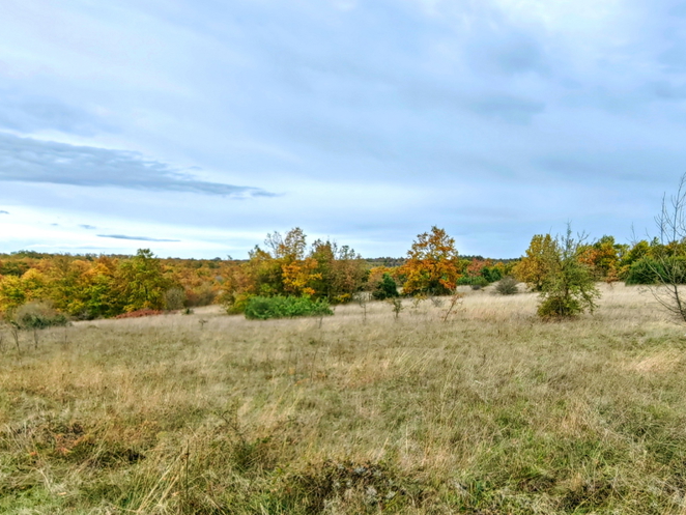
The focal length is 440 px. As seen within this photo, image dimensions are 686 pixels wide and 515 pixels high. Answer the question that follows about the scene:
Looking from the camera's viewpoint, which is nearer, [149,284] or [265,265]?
[265,265]

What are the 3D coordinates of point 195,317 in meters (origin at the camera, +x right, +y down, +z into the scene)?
(-8.75, 4.20, 29.08)

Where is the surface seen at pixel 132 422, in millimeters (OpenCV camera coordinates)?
(-2954, 2480, 6670)

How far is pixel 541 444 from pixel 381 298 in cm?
3142

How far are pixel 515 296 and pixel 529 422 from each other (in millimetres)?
22038

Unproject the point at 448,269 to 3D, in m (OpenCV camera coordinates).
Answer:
(7.06, 1.11, 28.04)

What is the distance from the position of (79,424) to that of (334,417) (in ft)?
11.6

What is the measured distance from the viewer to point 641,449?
4.17 meters

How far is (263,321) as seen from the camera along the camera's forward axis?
895 inches

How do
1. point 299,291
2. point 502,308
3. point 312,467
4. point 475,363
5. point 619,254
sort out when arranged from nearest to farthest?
point 312,467 < point 475,363 < point 502,308 < point 299,291 < point 619,254

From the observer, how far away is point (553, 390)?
6810 millimetres

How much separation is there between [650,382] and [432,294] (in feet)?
74.8

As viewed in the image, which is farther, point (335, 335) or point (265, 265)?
point (265, 265)

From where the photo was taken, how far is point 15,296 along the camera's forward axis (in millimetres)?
54572

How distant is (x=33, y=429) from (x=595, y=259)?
45.9m

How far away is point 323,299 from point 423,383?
24.7 m

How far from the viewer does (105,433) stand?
616 cm

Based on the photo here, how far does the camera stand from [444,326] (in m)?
16.2

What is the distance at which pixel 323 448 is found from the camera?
16.9 feet

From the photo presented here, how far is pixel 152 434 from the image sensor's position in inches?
244

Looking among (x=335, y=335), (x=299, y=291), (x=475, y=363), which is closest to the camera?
(x=475, y=363)

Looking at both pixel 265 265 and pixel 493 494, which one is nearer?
pixel 493 494

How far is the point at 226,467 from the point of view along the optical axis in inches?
192
